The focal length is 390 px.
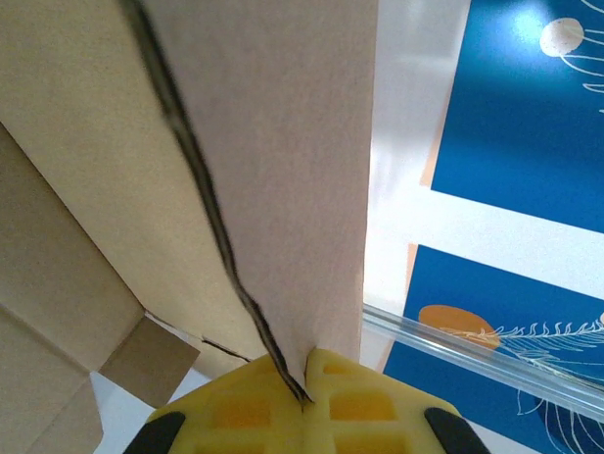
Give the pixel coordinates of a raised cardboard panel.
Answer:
(279, 137)

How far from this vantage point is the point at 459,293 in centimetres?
69.9

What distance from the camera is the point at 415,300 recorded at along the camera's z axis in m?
0.777

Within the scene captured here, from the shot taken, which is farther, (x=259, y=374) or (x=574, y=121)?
(x=574, y=121)

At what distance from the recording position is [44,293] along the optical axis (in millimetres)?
190

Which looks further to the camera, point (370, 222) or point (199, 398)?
point (370, 222)

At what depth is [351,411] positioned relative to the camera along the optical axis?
71mm

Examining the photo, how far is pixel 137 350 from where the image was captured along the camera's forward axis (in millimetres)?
258

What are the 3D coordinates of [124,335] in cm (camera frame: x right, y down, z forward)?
(-11.6, 7.1, 25.1)

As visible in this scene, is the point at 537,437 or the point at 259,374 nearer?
the point at 259,374

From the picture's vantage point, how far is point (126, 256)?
0.666ft

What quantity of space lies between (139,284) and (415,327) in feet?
2.360

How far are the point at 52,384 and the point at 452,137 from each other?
477 mm

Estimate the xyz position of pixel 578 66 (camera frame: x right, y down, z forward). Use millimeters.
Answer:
(272, -158, 377)

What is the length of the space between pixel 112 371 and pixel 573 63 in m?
0.483

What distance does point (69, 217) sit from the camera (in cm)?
19.3

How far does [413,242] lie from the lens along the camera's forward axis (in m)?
0.660

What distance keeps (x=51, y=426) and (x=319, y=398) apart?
0.733ft
